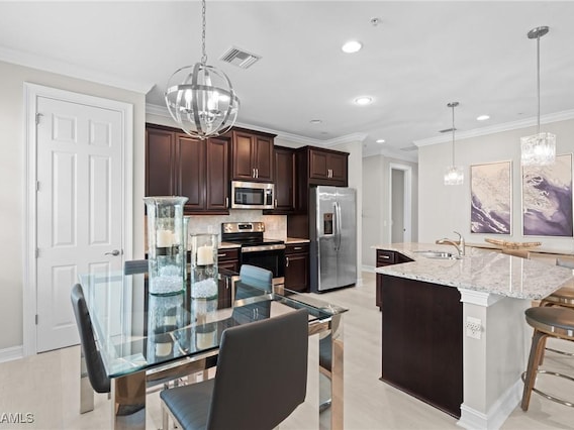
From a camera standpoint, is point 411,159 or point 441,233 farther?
point 411,159

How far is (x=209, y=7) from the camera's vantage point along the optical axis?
6.88ft

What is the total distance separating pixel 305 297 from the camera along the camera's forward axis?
1.69 m

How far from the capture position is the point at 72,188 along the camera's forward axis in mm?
2953

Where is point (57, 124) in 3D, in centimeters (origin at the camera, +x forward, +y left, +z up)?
(288, 212, 83)

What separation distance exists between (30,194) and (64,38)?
1.34 meters

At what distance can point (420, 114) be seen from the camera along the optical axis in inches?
172

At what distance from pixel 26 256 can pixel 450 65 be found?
4.20 meters

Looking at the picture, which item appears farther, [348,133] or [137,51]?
[348,133]

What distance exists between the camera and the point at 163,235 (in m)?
1.75

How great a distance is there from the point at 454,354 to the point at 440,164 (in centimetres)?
439

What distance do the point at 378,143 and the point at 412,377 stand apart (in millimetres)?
4830

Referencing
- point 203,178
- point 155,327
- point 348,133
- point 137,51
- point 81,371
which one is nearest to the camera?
point 155,327

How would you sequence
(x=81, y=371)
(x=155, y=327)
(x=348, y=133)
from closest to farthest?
(x=155, y=327), (x=81, y=371), (x=348, y=133)

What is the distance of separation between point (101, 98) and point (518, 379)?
168 inches

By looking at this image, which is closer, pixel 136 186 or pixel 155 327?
pixel 155 327

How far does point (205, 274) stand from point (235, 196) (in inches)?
108

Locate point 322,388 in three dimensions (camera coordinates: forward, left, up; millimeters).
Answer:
(1481, -170, -821)

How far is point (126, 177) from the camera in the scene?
3.23 m

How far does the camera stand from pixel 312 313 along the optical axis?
1433 mm

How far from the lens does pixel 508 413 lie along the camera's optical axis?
2.02 metres

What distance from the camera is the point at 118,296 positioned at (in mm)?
1731

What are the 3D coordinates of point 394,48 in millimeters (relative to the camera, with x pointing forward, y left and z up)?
(2627, -904, 1395)
